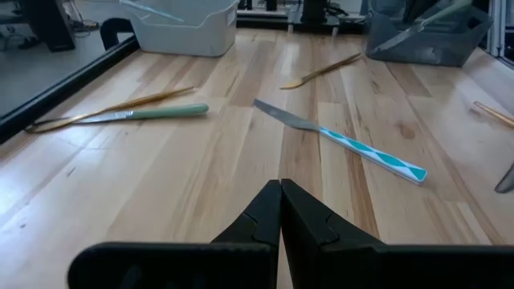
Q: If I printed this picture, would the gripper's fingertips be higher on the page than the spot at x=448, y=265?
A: Yes.
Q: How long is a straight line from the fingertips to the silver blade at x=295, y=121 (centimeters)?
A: Something like 23.9 centimeters.
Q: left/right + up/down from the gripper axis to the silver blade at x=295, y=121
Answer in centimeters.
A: It's 3.7 centimeters right and 3.0 centimeters down in the gripper's frame.
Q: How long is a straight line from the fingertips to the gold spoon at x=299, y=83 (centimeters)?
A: Something like 34.5 centimeters.
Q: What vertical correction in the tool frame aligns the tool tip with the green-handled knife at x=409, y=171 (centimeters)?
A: Move the gripper 5.5 centimeters down.
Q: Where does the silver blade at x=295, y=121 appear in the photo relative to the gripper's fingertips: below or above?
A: The silver blade at x=295, y=121 appears above the gripper's fingertips in the photo.
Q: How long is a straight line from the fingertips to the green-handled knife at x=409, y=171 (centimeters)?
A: Something like 20.3 centimeters.
